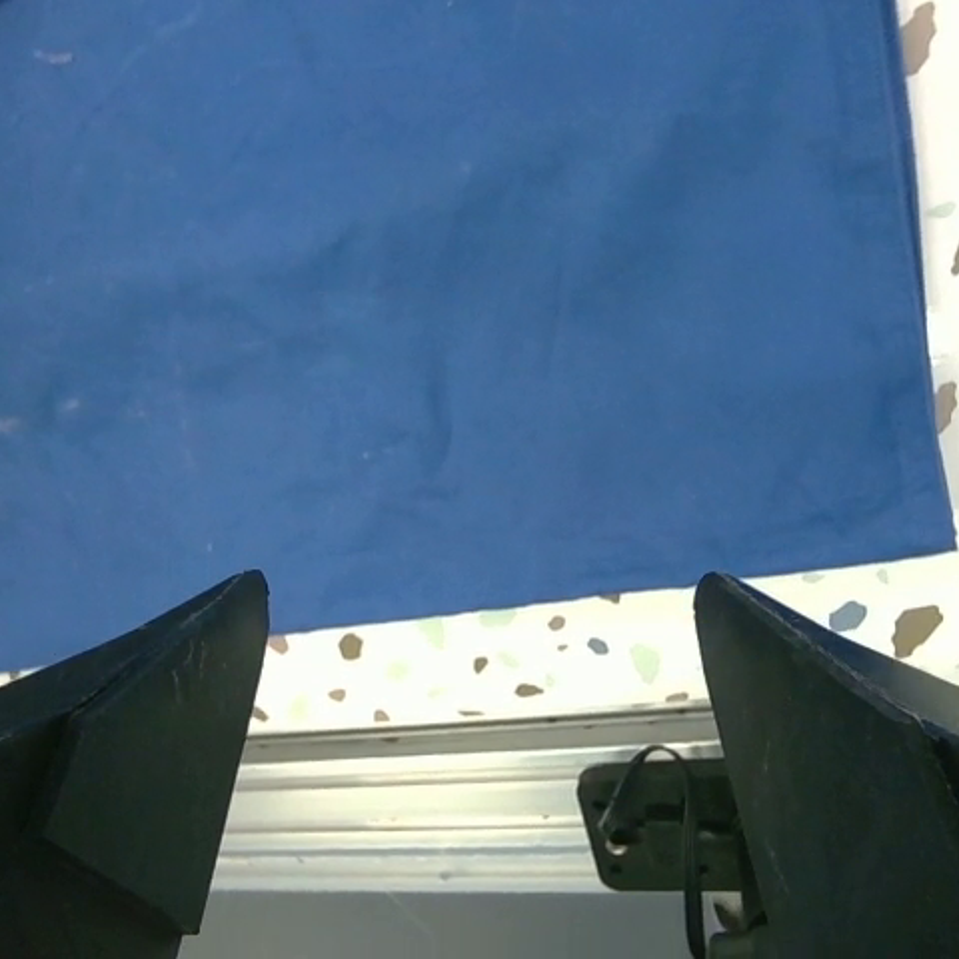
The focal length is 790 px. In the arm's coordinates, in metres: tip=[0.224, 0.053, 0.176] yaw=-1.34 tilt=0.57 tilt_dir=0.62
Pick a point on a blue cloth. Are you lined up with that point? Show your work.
Blue cloth: at (416, 308)
Where the gripper would land: (587, 393)
Error right in the picture ≈ -0.065 m
Error up in the picture ≈ 0.031 m
Picture right, in the arm's axes = (cos(yaw), sin(yaw)) = (cos(-1.34), sin(-1.34)) = (0.229, -0.973)
Picture up, in the arm's axes = (-sin(yaw), cos(yaw)) = (0.973, 0.229)
Move = error right × picture right + error up × picture up = -0.065 × (0.229, -0.973) + 0.031 × (0.973, 0.229) = (0.015, 0.070) m
Target = tip + move = (0.224, 0.053) + (0.015, 0.070) = (0.239, 0.123) m
Length of the move = √(0.015² + 0.070²) = 0.072 m
Lined up (within 0.02 m)? 0.072 ≥ 0.02, so no
